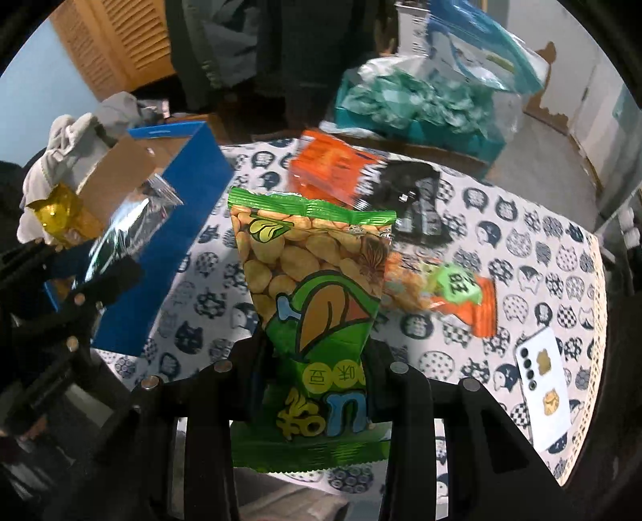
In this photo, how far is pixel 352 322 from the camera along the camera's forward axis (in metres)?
0.09

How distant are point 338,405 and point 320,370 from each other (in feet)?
0.05

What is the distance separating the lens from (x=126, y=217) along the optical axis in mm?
113

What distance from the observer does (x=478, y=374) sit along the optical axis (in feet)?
0.67

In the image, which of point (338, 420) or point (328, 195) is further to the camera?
point (328, 195)

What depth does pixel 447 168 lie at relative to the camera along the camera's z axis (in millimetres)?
287

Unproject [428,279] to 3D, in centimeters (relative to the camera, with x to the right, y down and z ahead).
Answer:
(11.1, 1.9, 21.4)

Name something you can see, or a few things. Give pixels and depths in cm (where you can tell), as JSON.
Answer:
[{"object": "green tag", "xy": [454, 293], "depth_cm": 20.1}, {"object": "white phone", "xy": [546, 385]}, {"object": "cat-print tablecloth", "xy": [522, 249], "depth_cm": 24.0}, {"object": "green peanut bag", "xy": [313, 289], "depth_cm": 8.7}]

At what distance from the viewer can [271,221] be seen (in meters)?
0.10

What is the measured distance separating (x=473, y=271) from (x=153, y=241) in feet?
1.25

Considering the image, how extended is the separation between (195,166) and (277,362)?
275 mm

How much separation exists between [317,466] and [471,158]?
52.3 centimetres

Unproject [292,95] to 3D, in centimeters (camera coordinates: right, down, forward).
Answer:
(-3.5, -30.9, 39.2)

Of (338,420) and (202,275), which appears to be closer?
(338,420)

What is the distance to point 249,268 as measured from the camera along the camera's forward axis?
0.09 metres

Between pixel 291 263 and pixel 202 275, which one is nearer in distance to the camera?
pixel 291 263

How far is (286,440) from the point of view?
75 millimetres

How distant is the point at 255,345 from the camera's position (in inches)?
3.53
